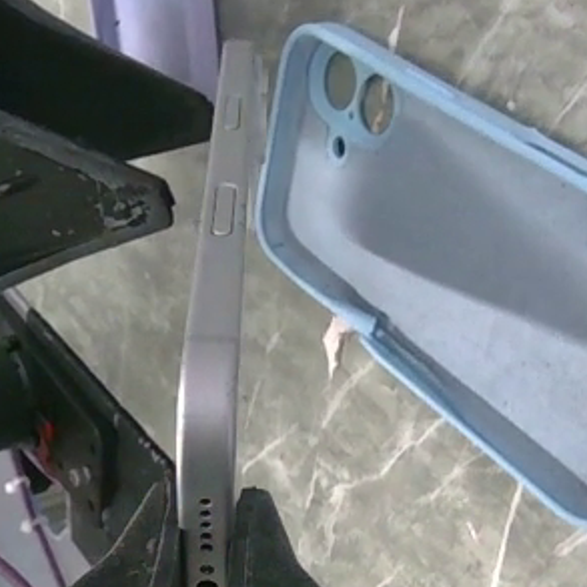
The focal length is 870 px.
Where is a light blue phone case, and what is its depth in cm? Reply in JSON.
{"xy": [555, 305], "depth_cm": 21.0}
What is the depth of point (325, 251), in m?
0.278
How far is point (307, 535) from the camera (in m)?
0.327
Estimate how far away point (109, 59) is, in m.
0.284
